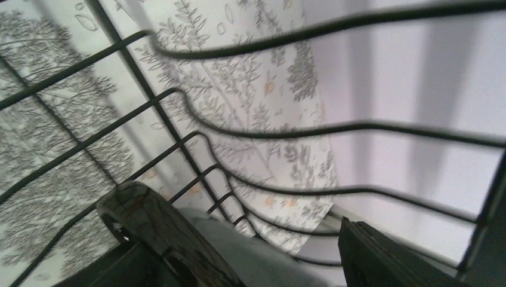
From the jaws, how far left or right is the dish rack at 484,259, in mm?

Something like 64 millimeters to the right.

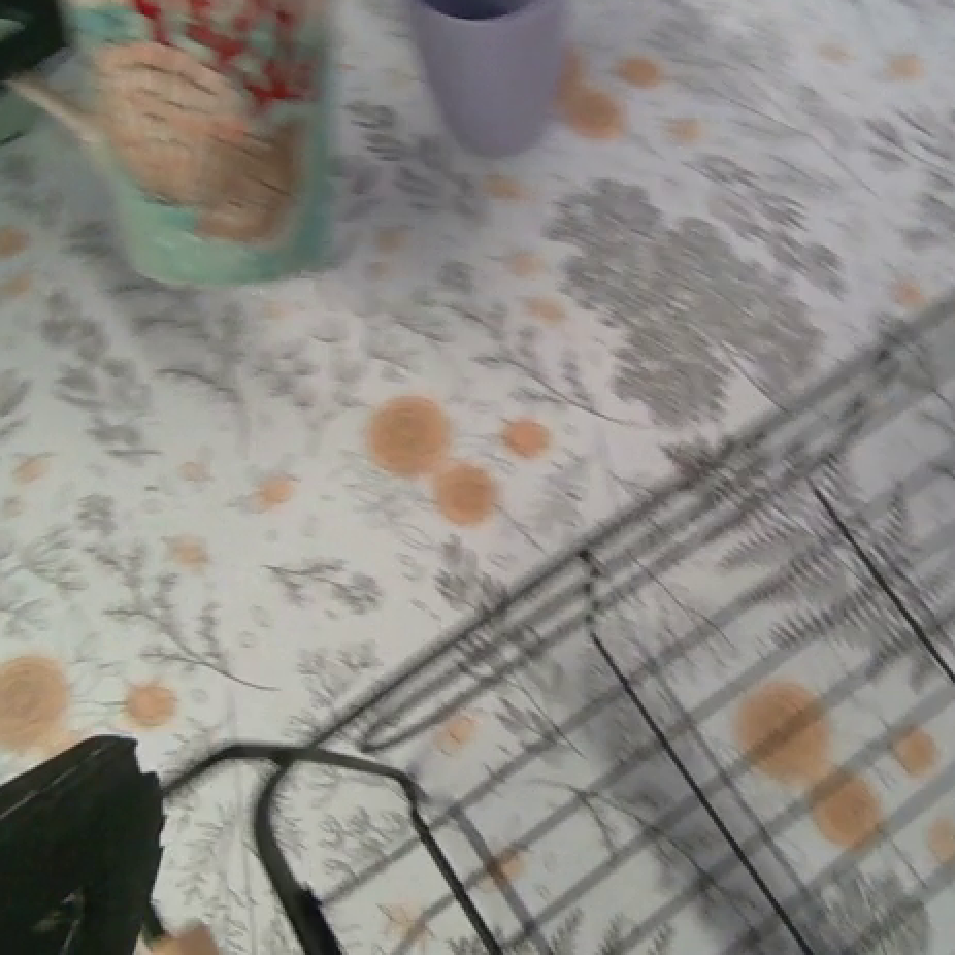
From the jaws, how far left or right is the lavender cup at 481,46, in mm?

Something like 45 millimeters to the left.

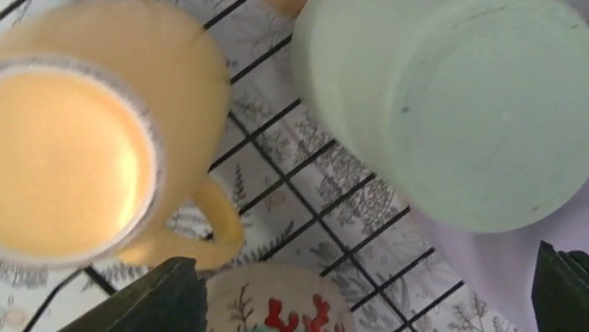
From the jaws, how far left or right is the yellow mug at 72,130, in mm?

Something like 78 millimeters to the left.

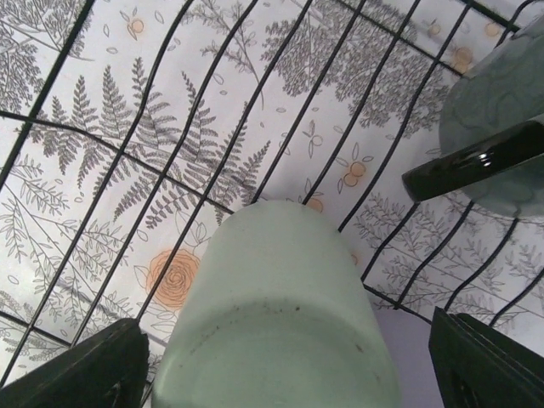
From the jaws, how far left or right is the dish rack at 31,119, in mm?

Something like 168 millimeters to the left.

